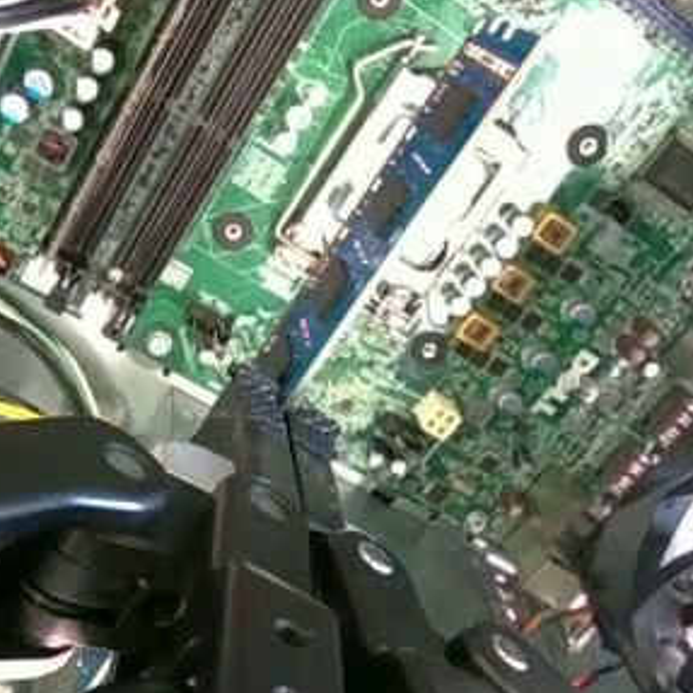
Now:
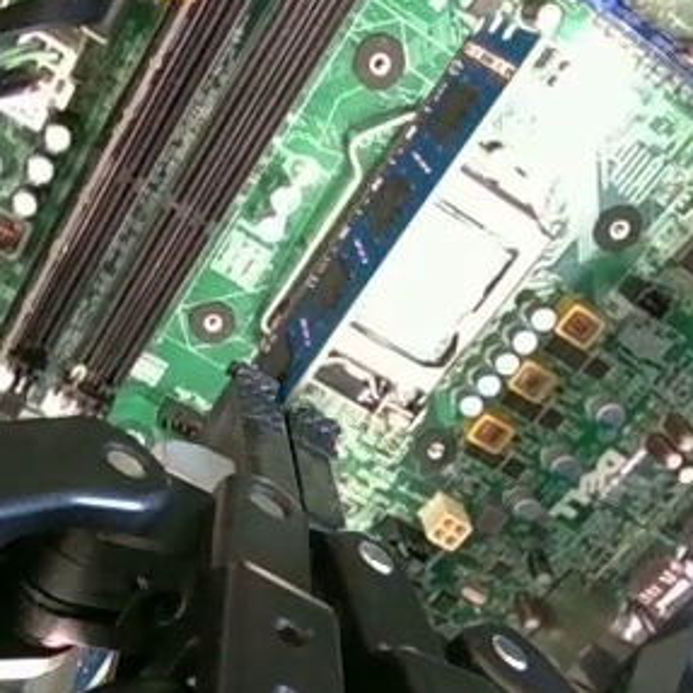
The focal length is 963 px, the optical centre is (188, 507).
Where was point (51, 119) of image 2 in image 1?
[98, 42]
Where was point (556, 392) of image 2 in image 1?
[535, 295]
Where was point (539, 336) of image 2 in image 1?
[519, 242]
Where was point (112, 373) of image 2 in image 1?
[144, 276]
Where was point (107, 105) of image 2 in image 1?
[144, 34]
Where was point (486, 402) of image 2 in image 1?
[473, 302]
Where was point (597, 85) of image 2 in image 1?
[567, 15]
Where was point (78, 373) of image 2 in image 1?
[115, 275]
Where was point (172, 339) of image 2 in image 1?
[197, 246]
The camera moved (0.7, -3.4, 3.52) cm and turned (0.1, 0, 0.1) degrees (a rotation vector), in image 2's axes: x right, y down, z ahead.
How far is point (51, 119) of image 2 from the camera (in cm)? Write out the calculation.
Same point in image 1: (98, 42)
Lens distortion: small
Corrected for the turn = (98, 42) rotated by (-0.1, 0, -0.1) degrees = (97, 44)
Shift in y = 44 - 119 = -75 px
Pixels from centre = 44 - 507 = -463 px
Depth = (focal length · move down - pixels from centre · move ahead) / shift = (963 · (-3.4) - (-463) · 3.52) / (-75) = (-3274.2 - (-1629.76)) / (-75) = -1644.44 / (-75) = 21.9 cm
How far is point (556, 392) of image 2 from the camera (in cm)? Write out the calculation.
Same point in image 1: (535, 295)
Lens distortion: small
Corrected for the turn = (535, 295) rotated by (-0.1, 0, -0.1) degrees = (534, 296)
Shift in y = 296 - 392 = -96 px
Pixels from centre = 296 - 507 = -211 px
Depth = (focal length · move down - pixels from centre · move ahead) / shift = (963 · (-3.4) - (-211) · 3.52) / (-96) = (-3274.2 - (-742.72)) / (-96) = -2531.48 / (-96) = 26.4 cm
